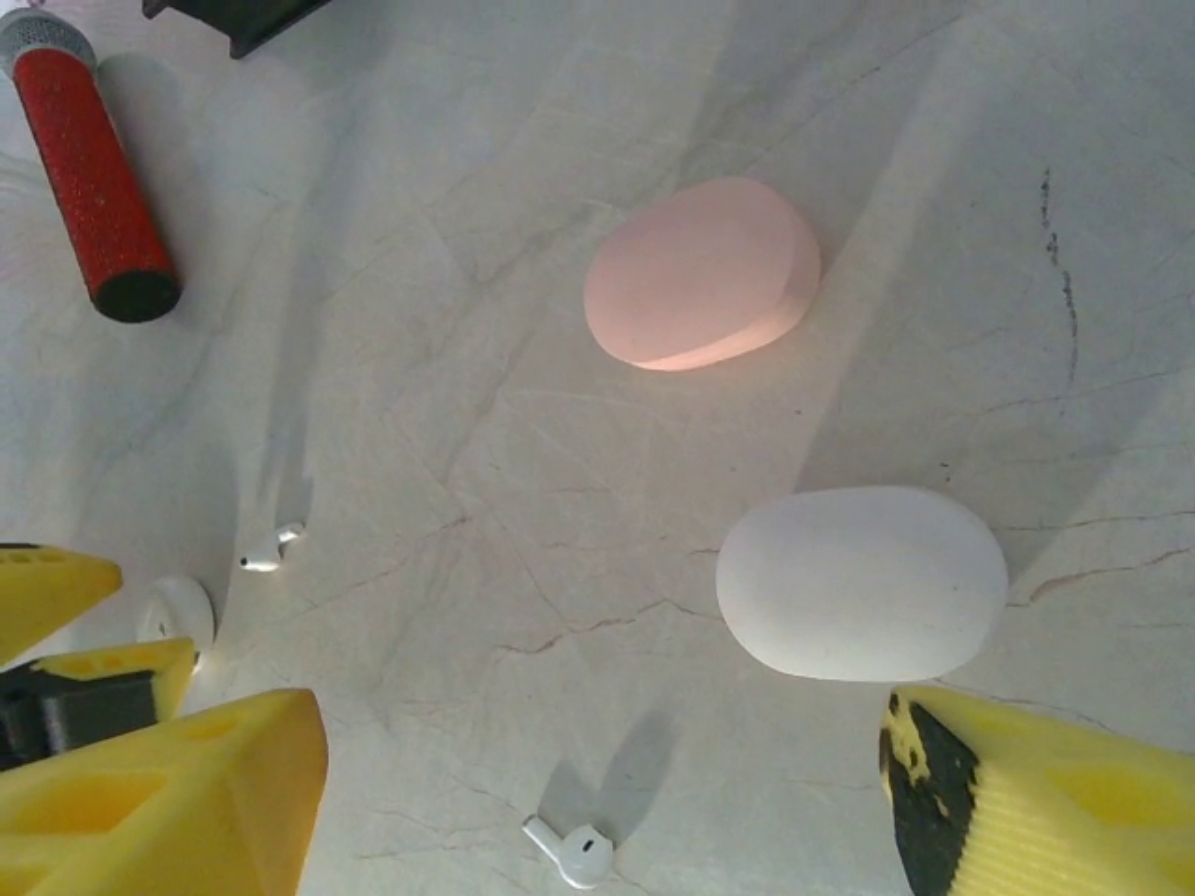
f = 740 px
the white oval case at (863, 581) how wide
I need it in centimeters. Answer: 4 centimeters
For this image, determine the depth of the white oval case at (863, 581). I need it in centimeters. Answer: 15 centimeters
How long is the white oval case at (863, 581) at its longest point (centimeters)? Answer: 6 centimeters
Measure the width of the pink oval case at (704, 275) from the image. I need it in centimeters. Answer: 6 centimeters
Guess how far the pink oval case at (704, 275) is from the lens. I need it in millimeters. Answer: 175 millimeters
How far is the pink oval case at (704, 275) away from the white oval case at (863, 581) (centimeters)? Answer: 8 centimeters
